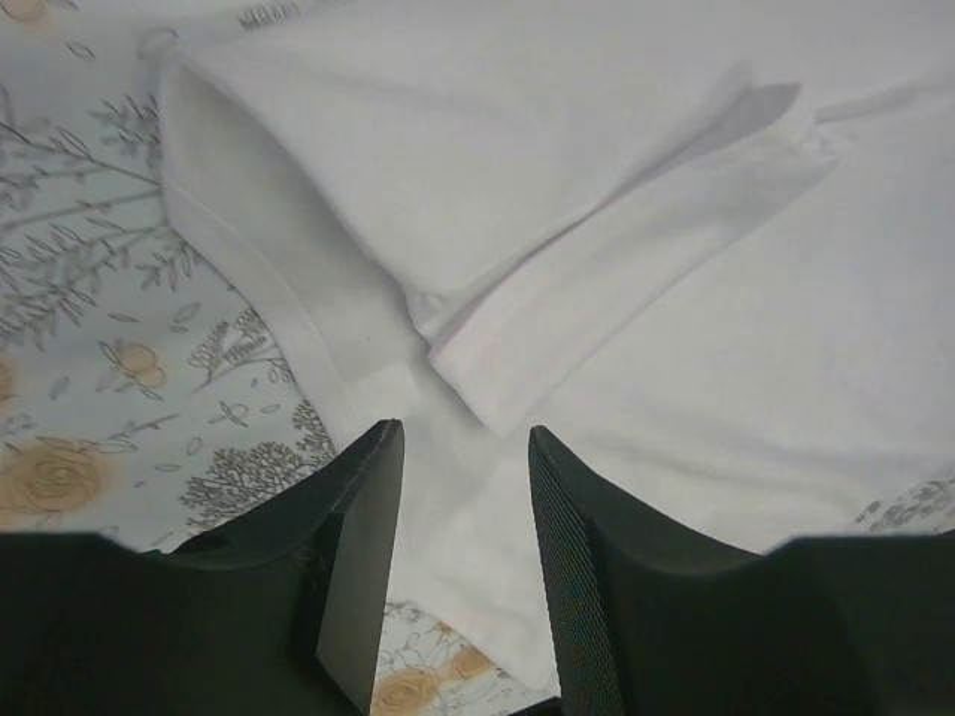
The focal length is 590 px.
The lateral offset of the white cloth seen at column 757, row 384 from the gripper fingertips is 14.8 centimetres right.
